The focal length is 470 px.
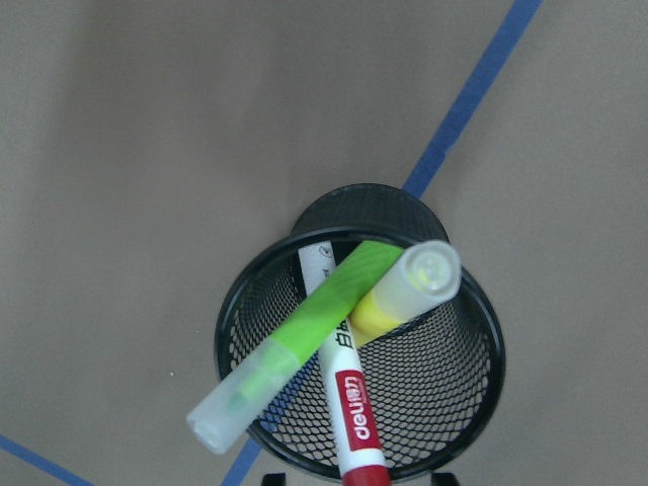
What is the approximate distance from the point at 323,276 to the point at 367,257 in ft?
0.074

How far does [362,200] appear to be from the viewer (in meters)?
0.191

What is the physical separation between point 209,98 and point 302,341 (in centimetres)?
13.2

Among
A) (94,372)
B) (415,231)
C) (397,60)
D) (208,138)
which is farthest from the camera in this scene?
(94,372)

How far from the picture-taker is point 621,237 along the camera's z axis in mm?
217

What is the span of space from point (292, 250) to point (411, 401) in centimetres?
9.3

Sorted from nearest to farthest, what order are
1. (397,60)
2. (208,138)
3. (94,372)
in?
(397,60) → (208,138) → (94,372)

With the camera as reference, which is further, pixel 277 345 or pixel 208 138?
pixel 208 138

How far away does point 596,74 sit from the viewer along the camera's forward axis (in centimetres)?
19.9

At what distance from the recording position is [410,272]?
11.9cm

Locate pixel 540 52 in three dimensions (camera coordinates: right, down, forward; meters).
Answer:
(0.092, -0.082, 0.200)

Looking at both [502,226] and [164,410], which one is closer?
[502,226]

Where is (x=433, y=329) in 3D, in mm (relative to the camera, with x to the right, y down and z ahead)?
(51, 39, 218)

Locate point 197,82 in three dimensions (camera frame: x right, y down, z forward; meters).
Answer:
(-0.060, -0.077, 0.223)

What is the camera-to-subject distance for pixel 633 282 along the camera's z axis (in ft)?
0.728

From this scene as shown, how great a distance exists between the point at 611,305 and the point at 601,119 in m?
0.088

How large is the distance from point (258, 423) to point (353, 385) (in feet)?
0.123

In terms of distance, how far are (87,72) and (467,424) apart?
22.9 centimetres

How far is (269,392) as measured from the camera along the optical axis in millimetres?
147

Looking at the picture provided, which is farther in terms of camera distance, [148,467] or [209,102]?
[148,467]

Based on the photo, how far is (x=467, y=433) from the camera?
0.150 m

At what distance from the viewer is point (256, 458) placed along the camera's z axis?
0.280 metres

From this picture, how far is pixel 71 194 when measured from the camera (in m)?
0.248
